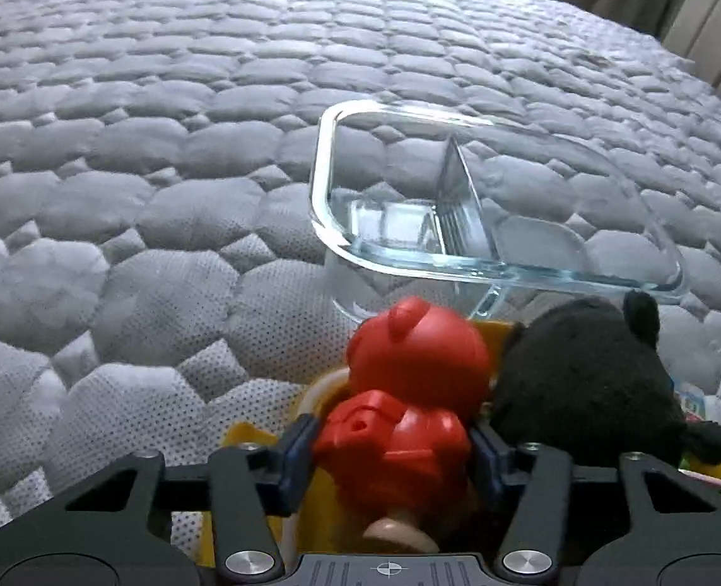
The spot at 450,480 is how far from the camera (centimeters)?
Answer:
12.0 centimeters
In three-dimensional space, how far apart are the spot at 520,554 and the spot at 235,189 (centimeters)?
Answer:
25.2 centimeters
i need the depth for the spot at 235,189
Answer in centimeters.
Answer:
26.9 centimeters
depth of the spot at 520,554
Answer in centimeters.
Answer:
6.1 centimeters
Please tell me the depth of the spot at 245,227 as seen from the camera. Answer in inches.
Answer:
9.8 inches
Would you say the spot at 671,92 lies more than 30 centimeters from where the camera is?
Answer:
yes
